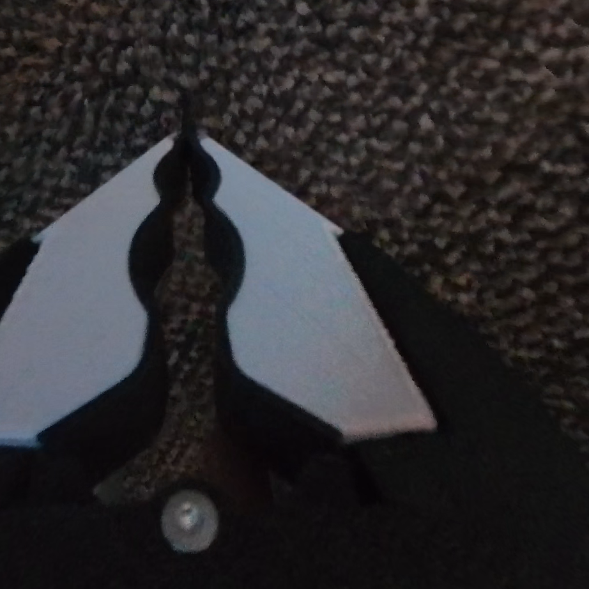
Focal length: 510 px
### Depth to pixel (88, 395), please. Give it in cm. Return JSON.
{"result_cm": 6.7}

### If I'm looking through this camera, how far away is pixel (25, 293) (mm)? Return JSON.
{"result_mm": 78}

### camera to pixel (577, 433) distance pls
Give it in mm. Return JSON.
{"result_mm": 217}

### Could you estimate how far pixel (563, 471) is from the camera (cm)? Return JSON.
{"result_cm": 7.3}

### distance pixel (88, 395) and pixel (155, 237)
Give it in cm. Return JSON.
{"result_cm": 3.8}

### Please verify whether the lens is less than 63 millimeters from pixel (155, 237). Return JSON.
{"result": false}

